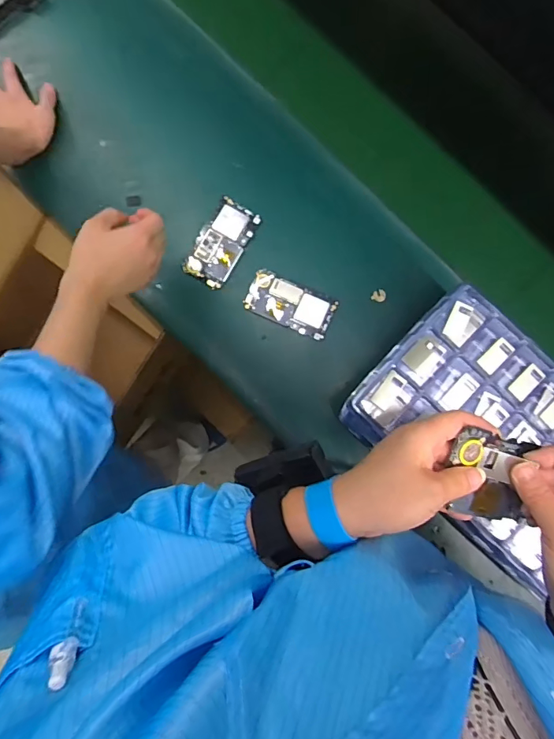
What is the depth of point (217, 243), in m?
0.666
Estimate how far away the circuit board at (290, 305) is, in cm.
66.8
